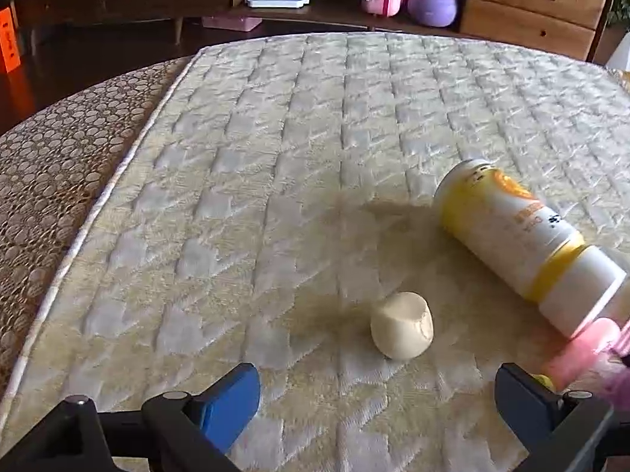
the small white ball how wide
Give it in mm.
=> Approximately 27 millimetres
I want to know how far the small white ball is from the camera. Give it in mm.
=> Approximately 189 millimetres
